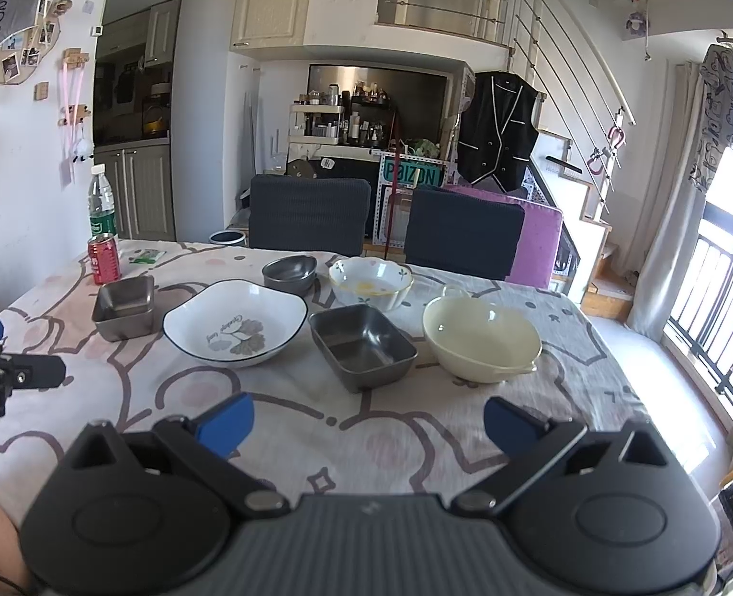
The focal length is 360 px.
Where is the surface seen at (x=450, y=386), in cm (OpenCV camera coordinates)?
(9.7, 10.1, 39.4)

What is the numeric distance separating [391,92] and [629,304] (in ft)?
7.80

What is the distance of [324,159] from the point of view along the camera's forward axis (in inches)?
83.87

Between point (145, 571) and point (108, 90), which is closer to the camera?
point (145, 571)

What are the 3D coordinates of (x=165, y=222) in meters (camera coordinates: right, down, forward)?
(-1.494, -0.578, 2.318)

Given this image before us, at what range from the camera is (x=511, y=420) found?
10.2 centimetres

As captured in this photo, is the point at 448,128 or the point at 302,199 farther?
the point at 448,128

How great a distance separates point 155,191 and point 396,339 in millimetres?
2528

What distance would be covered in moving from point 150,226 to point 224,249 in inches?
84.43

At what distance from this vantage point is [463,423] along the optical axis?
1.128 ft

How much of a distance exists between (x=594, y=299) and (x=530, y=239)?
0.91m

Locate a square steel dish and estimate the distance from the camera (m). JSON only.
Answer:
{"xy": [125, 307], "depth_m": 0.500}

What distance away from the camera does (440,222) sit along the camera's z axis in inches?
45.64

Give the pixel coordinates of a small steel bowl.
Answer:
[289, 274]

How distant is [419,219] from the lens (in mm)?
1175

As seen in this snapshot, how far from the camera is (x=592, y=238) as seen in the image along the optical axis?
6.820 feet

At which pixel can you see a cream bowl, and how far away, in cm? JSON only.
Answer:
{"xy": [481, 338], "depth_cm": 48.0}

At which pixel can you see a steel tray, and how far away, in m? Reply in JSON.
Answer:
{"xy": [361, 345], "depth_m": 0.452}

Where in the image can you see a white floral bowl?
[370,283]

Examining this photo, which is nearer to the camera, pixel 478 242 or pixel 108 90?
pixel 478 242

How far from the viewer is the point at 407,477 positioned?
281 mm

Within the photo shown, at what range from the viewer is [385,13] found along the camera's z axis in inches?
62.62
